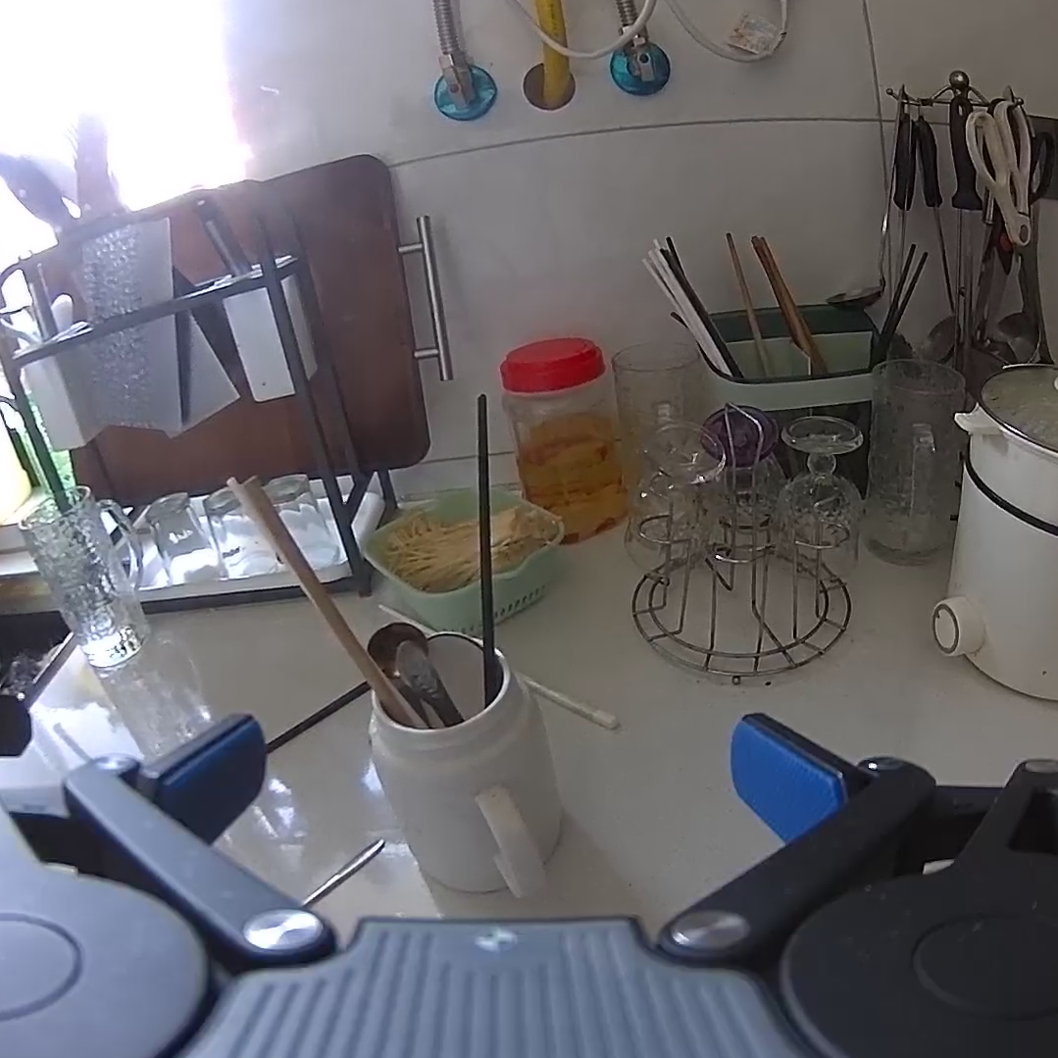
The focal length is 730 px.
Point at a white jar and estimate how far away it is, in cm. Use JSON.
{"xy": [474, 791], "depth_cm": 33.1}
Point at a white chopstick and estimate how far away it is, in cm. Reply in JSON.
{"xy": [598, 717], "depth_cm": 47.4}
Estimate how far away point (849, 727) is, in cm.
42.2
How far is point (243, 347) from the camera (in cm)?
55.8
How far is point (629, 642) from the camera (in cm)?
54.0
